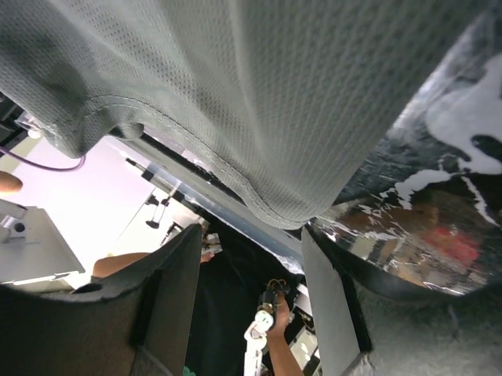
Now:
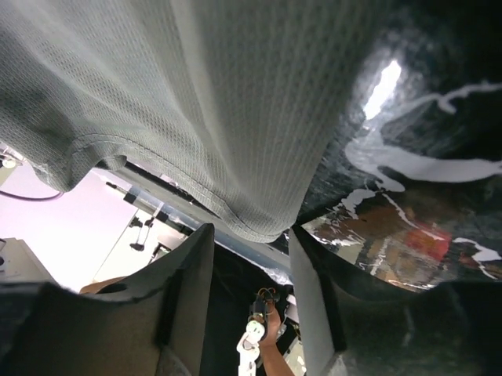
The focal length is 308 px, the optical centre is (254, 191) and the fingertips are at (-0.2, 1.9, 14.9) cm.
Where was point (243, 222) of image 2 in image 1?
[266, 204]
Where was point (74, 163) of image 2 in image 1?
[86, 127]
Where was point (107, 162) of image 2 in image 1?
[122, 130]
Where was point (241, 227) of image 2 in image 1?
[264, 210]
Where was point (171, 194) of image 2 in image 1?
[189, 172]
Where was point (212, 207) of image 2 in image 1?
[233, 186]
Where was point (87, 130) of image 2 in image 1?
[101, 90]
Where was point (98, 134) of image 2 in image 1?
[113, 95]
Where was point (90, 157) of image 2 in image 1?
[104, 122]
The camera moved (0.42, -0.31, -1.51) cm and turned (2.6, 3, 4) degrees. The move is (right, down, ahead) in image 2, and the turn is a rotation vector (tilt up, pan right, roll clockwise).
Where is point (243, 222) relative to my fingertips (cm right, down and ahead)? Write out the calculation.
In image 1: (266, 204)
Lens distortion: small
With the camera's turn undone = (266, 204) rotated by (-2.6, -3, -4) degrees = (251, 218)
Shift in x = 251 - 243 = 8 px, too small to triangulate
Depth by eye ≈ 13.1 cm
Right of the camera = (x - centre x) · depth / focal length = (243 - 254) · 13.1 / 308 = -0.5 cm
Down from the camera = (y - centre y) · depth / focal length = (222 - 191) · 13.1 / 308 = 1.3 cm
From the fingertips = (right, down, depth) - fingertips = (-0.5, 1.3, 13.1) - (-0.2, 1.9, 14.9) = (-0.3, -0.6, -1.8) cm
Is that point where the fingertips would close? maybe
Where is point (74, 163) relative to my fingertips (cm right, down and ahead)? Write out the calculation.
In image 1: (86, 127)
Lens distortion: small
With the camera's turn undone = (86, 127) rotated by (-2.6, -3, -4) degrees = (62, 152)
Shift in x = 62 - 74 = -12 px
Pixels from centre = 62 - 254 = -192 px
Depth = (focal length · move right - pixels from centre · move ahead) / shift = (308 · 0.42 - (-192) · (-1.51)) / (-12) = (129.36 - 289.92) / (-12) = -160.56 / (-12) = 13.4 cm
Right of the camera = (x - centre x) · depth / focal length = (74 - 254) · 13.4 / 308 = -7.8 cm
Down from the camera = (y - centre y) · depth / focal length = (163 - 191) · 13.4 / 308 = -1.2 cm
From the fingertips = (right, down, depth) - fingertips = (-7.8, -1.2, 13.4) - (-0.2, 1.9, 14.9) = (-7.6, -3.1, -1.5) cm
Is that point where the fingertips would close? no
